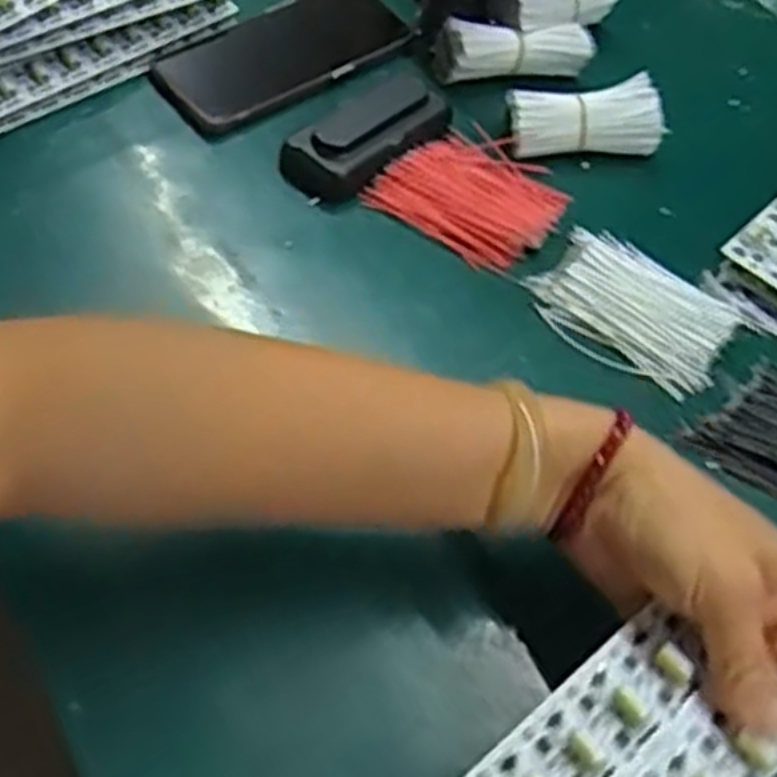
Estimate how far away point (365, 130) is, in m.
0.567
